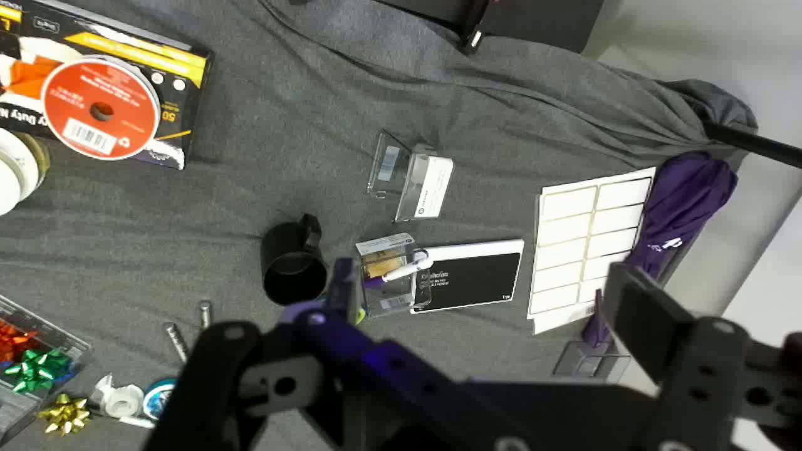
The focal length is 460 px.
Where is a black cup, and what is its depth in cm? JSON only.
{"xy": [293, 267], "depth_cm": 67.9}
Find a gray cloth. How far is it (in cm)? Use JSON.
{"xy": [129, 240], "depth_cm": 62.5}
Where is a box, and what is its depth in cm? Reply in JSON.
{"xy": [48, 29], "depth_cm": 46.5}
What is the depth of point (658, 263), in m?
0.894
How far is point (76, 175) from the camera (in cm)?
57.0
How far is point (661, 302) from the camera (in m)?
0.129
